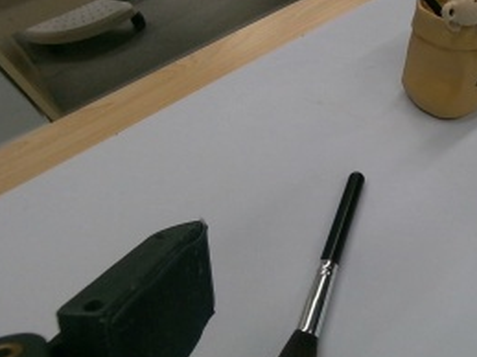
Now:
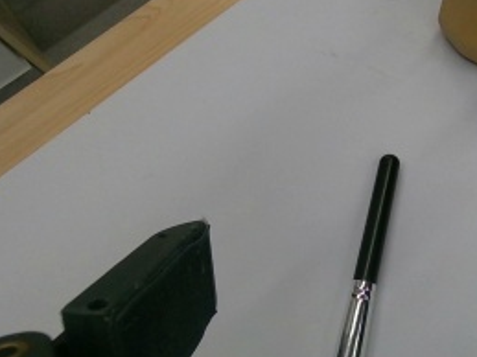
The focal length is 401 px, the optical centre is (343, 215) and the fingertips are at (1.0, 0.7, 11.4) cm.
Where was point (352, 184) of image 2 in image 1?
[325, 194]
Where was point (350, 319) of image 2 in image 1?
[314, 289]
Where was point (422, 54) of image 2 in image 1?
[389, 105]
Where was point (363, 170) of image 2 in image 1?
[335, 183]
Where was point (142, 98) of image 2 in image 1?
[162, 126]
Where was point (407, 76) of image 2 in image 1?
[376, 120]
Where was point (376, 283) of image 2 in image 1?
[338, 264]
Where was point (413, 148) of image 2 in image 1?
[376, 170]
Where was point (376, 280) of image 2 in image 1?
[339, 262]
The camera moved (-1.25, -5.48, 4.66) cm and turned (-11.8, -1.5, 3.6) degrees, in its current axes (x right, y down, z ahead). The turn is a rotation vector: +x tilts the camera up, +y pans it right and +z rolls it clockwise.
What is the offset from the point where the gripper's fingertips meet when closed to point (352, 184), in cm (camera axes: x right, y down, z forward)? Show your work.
Same point in image 1: (325, 194)
Lens distortion: small
Corrected for the turn = (325, 194) rotated by (11.8, 1.5, -3.6) degrees = (331, 110)
Parallax in y = 110 - 184 = -74 px
Pixels from centre = 110 - 215 = -105 px
Depth = (focal length * move down - pixels from centre * move ahead) / parallax = (401 * (-5.48) - (-105) * 4.66) / (-74) = (-2197.48 - (-489.3)) / (-74) = -1708.18 / (-74) = 23.1 cm
Right of the camera = (x - centre x) * depth / focal length = (352 - 343) * 23.1 / 401 = 0.5 cm
Down from the camera = (y - centre y) * depth / focal length = (184 - 215) * 23.1 / 401 = -1.8 cm
From the fingertips = (right, down, depth) - fingertips = (0.5, -1.8, 23.1) - (1.0, 0.7, 11.4) = (-0.5, -2.5, 11.7) cm
Between the fingers? no
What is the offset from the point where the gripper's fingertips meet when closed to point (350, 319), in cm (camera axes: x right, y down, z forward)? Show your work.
Same point in image 1: (314, 289)
Lens distortion: small
Corrected for the turn = (314, 289) rotated by (11.8, 1.5, -3.6) degrees = (327, 207)
Parallax in y = 207 - 319 = -112 px
Pixels from centre = 207 - 215 = -8 px
Depth = (focal length * move down - pixels from centre * move ahead) / parallax = (401 * (-5.48) - (-8) * 4.66) / (-112) = (-2197.48 - (-37.28)) / (-112) = -2160.2 / (-112) = 19.3 cm
Right of the camera = (x - centre x) * depth / focal length = (350 - 343) * 19.3 / 401 = 0.3 cm
Down from the camera = (y - centre y) * depth / focal length = (319 - 215) * 19.3 / 401 = 5.0 cm
From the fingertips = (right, down, depth) - fingertips = (0.3, 5.0, 19.3) - (1.0, 0.7, 11.4) = (-0.7, 4.3, 7.9) cm
Between the fingers? no
